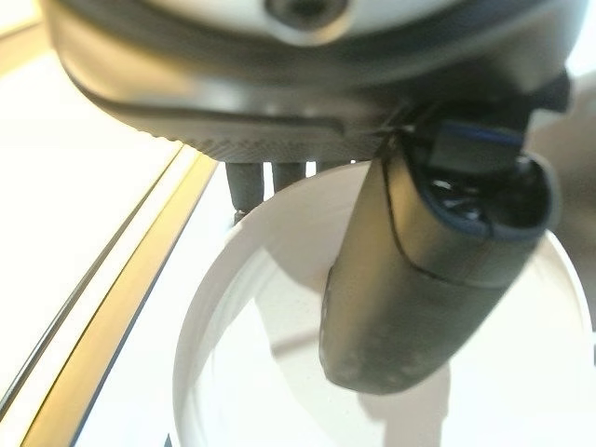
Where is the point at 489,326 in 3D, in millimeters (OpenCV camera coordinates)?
(82, 41, 133)

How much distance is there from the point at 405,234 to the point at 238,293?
7.8 cm

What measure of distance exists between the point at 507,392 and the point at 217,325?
134mm

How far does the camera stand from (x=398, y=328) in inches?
2.57

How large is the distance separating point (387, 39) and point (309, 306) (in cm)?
9.9

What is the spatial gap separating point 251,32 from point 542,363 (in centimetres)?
17.4

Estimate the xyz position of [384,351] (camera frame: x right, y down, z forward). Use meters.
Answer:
(0.018, 0.029, 0.072)

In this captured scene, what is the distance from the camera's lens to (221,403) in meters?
0.112

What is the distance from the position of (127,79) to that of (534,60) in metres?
0.070

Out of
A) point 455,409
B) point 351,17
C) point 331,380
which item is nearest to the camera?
point 351,17

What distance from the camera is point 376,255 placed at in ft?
0.194

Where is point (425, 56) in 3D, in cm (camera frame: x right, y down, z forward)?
(1.8, -2.8, 4.5)

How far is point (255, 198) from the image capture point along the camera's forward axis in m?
0.122

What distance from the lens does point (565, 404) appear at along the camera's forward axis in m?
0.132

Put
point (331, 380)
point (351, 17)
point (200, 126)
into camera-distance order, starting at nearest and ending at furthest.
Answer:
point (351, 17) < point (200, 126) < point (331, 380)

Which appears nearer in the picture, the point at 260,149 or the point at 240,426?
the point at 260,149

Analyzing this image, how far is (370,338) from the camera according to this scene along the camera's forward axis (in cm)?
7.1

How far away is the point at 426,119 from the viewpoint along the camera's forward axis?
0.169ft

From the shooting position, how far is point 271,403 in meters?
0.116

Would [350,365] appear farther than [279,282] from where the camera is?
No

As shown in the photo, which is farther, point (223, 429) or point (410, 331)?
point (223, 429)

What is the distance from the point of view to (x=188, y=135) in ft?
0.235
